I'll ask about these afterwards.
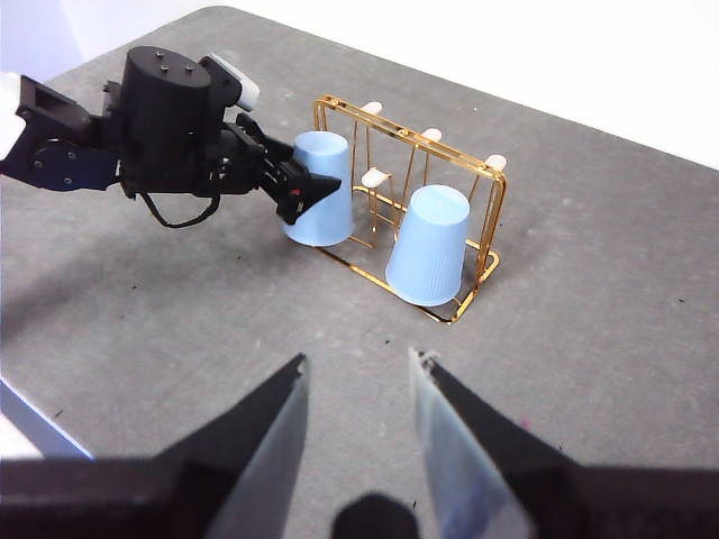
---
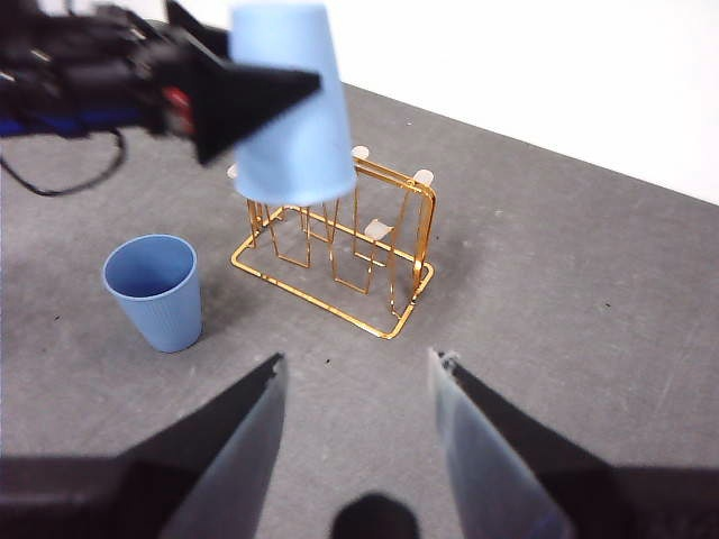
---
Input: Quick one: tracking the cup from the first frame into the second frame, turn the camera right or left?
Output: left
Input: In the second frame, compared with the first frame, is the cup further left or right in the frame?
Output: left
